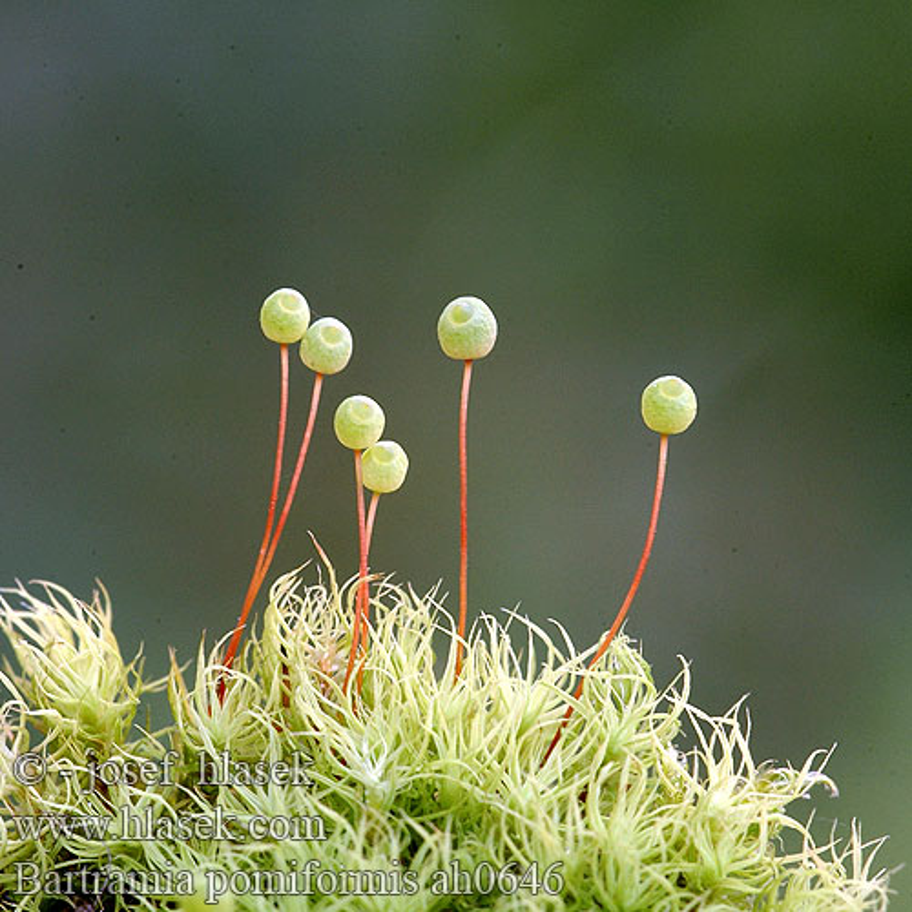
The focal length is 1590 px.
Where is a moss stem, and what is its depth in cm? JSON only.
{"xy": [630, 591], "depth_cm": 4.8}
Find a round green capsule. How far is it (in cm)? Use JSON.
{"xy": [467, 329], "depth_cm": 4.8}
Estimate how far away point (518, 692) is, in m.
0.05
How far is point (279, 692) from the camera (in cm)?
5.0
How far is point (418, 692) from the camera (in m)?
0.05
